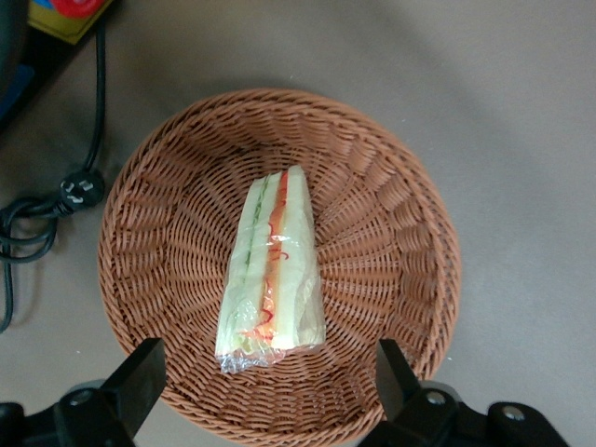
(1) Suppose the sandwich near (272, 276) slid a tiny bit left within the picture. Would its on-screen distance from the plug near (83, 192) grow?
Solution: no
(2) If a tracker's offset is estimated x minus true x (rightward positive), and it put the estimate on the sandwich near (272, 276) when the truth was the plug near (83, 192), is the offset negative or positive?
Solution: positive
